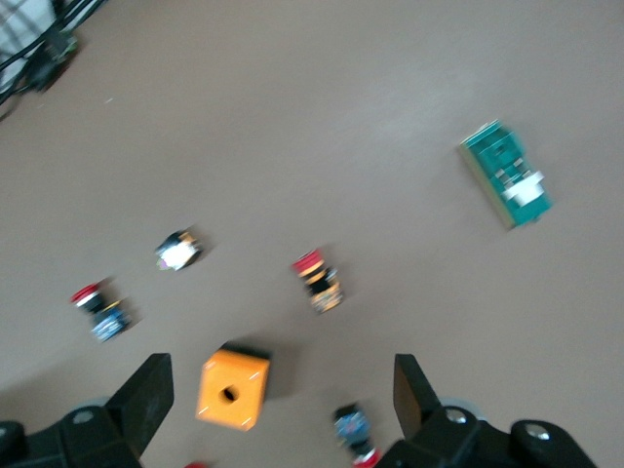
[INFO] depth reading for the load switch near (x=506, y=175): 42.8 centimeters
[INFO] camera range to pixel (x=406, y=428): 13.2 centimeters
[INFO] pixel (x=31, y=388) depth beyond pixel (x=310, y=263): 11.2 centimeters
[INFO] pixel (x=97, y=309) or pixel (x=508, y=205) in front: pixel (x=508, y=205)
